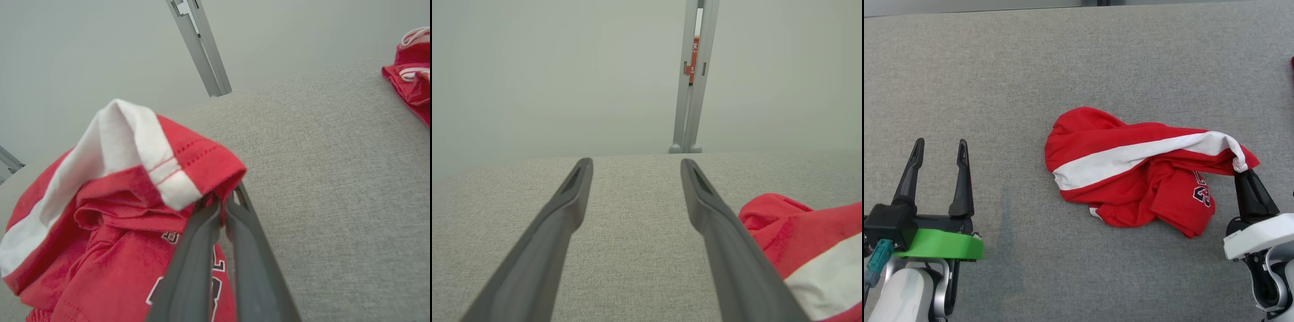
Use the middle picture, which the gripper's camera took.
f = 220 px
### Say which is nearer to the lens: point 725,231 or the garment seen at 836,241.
point 725,231

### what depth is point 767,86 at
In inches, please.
26.4

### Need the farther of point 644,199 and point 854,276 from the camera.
point 644,199

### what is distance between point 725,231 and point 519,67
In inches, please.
26.5

